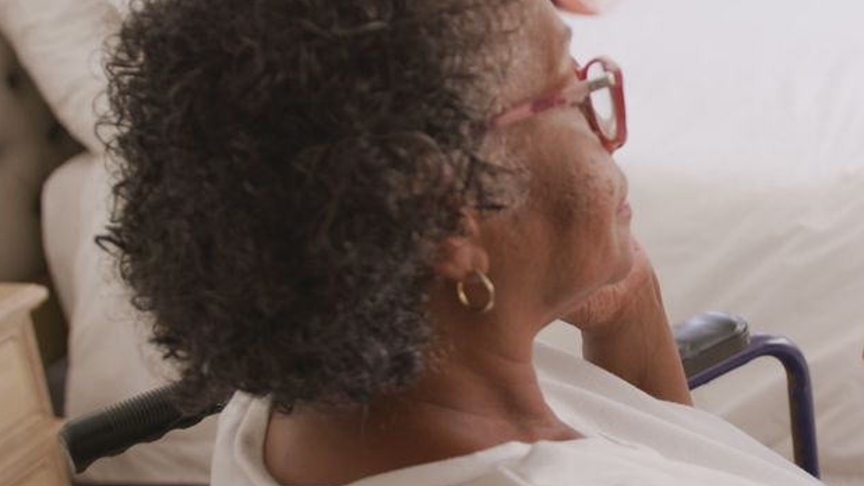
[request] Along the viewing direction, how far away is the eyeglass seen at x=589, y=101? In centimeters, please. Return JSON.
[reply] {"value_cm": 112.8}
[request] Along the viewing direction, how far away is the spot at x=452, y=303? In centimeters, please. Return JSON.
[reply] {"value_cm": 106.9}
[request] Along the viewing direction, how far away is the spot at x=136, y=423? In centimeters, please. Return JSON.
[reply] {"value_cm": 120.2}
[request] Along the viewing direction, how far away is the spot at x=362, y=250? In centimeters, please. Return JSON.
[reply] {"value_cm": 99.4}
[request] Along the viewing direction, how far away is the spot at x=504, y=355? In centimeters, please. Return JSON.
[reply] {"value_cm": 109.7}
